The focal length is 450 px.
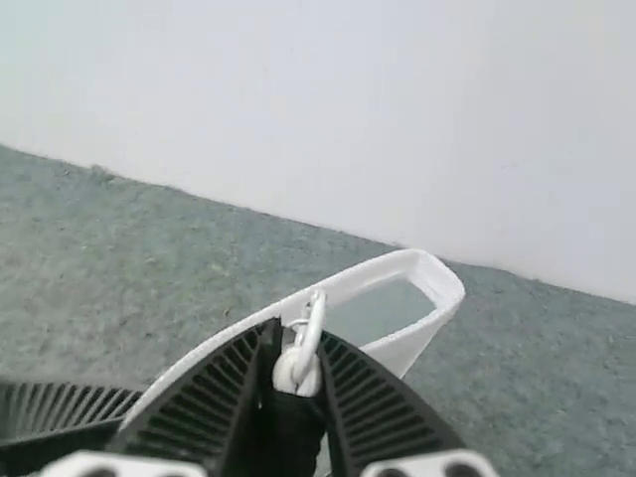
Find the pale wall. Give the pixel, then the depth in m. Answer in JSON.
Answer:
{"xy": [299, 99], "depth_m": 0.486}

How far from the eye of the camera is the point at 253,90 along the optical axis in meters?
0.493

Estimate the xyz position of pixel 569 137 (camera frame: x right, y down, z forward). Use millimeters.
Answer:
(234, -98, 434)

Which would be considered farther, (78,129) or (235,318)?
(78,129)

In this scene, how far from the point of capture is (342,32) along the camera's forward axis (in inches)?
17.40

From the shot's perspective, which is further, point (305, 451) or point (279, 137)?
point (279, 137)

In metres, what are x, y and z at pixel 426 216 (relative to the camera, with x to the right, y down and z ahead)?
(0.117, -0.027, 0.526)

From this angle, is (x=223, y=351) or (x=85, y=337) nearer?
(x=223, y=351)

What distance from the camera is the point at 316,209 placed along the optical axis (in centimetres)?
56.2

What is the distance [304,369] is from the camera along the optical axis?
110mm

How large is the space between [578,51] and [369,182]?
0.772ft

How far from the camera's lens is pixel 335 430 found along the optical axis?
8.9cm

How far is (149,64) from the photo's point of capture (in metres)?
0.517

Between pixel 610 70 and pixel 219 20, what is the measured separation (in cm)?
37.3

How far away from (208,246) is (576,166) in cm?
39.5

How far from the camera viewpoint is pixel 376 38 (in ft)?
1.419

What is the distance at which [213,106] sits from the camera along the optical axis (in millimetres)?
522

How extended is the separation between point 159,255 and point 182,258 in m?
0.025
